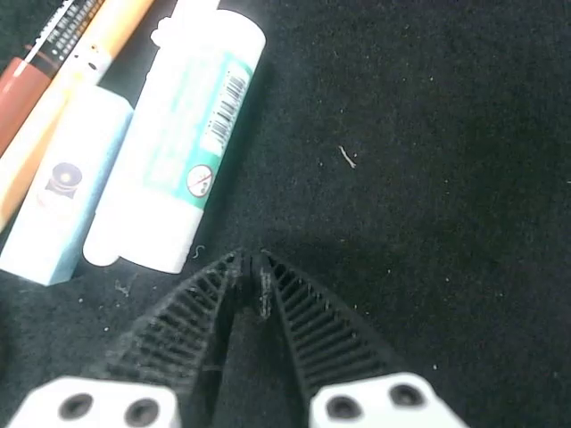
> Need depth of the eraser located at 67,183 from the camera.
Roughly 0.12 m.
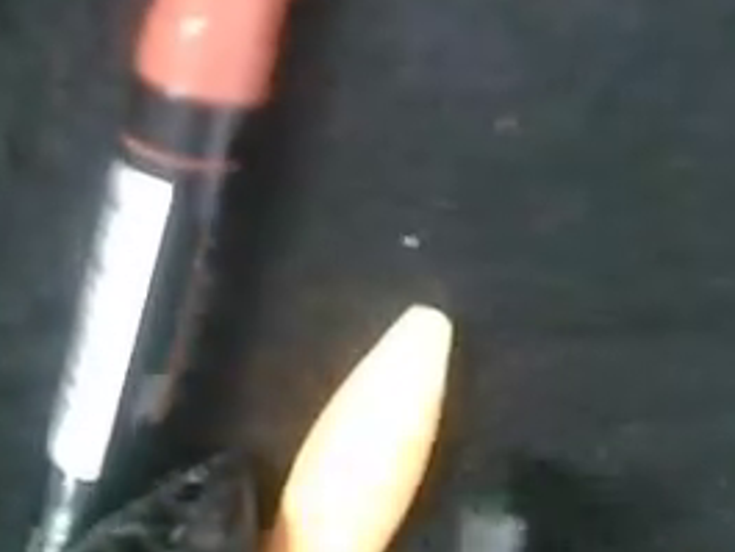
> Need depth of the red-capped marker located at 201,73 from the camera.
Roughly 0.10 m.
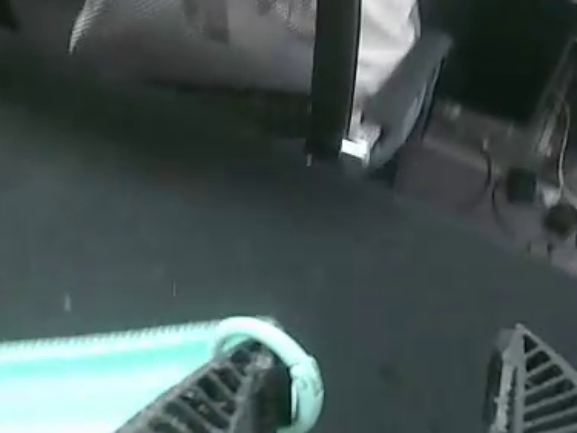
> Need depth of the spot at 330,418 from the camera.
Roughly 0.37 m.
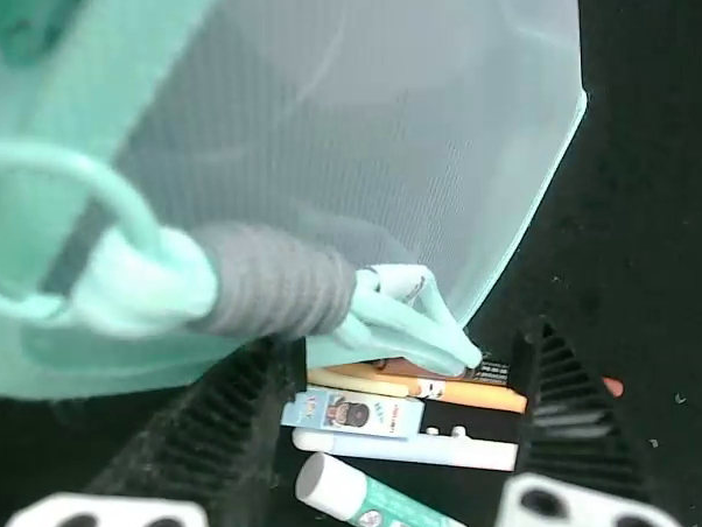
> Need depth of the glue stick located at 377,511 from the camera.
Roughly 0.22 m.
